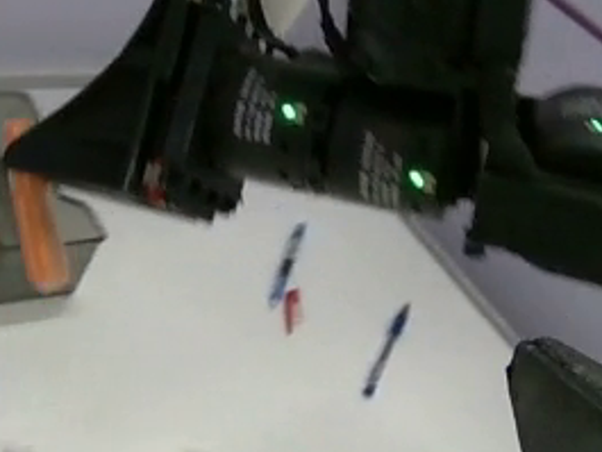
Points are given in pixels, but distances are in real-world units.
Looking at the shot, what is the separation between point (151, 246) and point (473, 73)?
447 millimetres

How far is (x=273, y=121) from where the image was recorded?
37.0 cm

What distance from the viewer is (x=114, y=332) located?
645mm

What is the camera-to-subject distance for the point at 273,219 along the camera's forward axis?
2.752 ft

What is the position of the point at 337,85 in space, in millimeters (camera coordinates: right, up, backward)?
(14, 56, -361)

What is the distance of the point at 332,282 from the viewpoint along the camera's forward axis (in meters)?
0.811

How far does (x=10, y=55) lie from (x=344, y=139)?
21.73 inches

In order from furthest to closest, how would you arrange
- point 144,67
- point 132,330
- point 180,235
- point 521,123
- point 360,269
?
point 360,269
point 180,235
point 132,330
point 144,67
point 521,123

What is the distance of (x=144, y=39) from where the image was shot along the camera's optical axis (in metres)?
0.384

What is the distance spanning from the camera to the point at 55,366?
598 millimetres

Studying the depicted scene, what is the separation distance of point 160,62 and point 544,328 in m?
0.640

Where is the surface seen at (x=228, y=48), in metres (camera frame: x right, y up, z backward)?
(-0.031, 0.075, -0.379)

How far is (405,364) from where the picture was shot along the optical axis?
2.541 ft

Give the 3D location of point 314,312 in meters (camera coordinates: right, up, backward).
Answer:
(0.011, -0.075, -0.769)

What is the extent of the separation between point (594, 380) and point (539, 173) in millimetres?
226

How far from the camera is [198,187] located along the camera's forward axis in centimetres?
39.1

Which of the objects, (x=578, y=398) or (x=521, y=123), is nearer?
(x=578, y=398)

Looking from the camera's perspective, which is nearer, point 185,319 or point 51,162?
point 51,162

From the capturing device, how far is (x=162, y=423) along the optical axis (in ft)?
1.991

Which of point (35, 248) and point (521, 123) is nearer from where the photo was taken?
point (521, 123)

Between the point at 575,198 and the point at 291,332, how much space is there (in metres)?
0.431

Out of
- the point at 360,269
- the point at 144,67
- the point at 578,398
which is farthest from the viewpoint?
the point at 360,269
